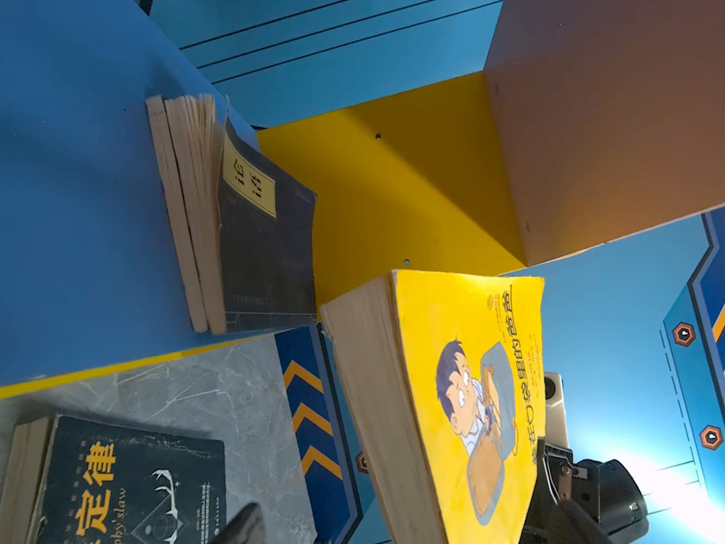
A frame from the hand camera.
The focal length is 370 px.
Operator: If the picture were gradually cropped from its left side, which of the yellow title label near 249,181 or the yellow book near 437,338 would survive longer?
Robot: the yellow book
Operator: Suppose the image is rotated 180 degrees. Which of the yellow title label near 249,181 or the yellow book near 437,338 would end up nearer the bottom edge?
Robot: the yellow title label
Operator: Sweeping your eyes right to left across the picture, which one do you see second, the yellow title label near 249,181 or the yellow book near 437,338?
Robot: the yellow title label
